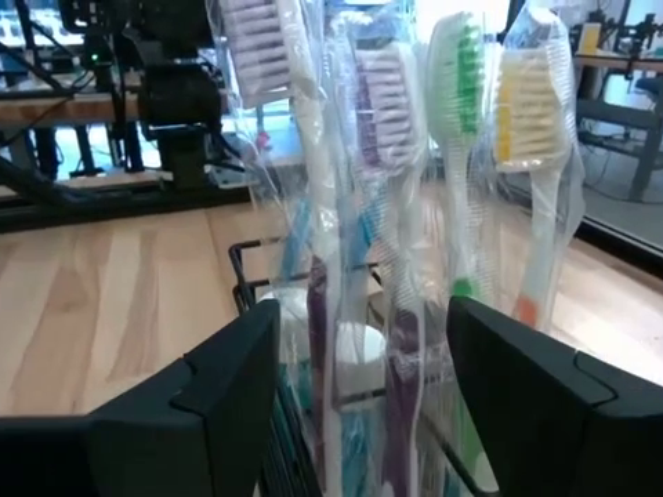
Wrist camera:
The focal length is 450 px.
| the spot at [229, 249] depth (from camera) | 42.7 cm |
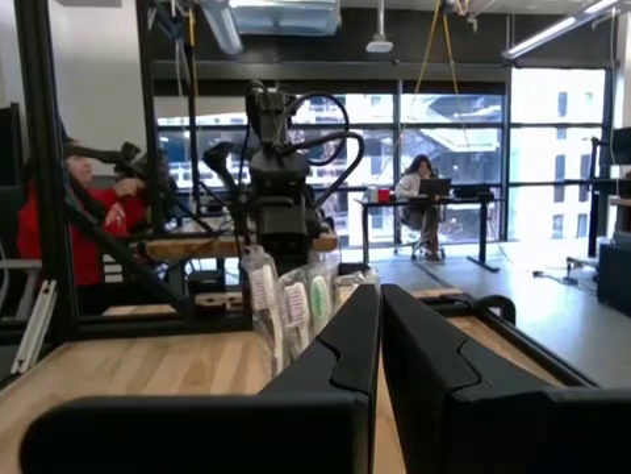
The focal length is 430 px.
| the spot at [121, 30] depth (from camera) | 356.6 cm |
